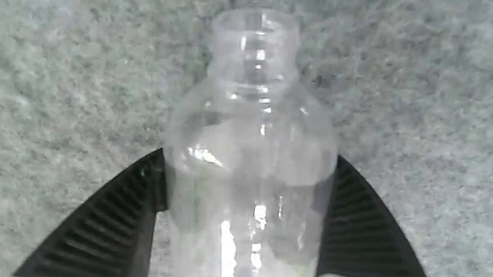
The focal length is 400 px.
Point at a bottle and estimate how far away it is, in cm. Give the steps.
Position in the image: (251, 152)
Opposite edges: (165, 159), (336, 159)
Apparent size = 336 - 165 = 171 px
Actual size ≈ 4.9 cm
Depth = focal length × actual size / apparent size = 400 × 4.9 / 171 = 11.5 cm
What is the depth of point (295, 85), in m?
0.107
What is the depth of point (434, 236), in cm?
13.7
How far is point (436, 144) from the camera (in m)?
0.119
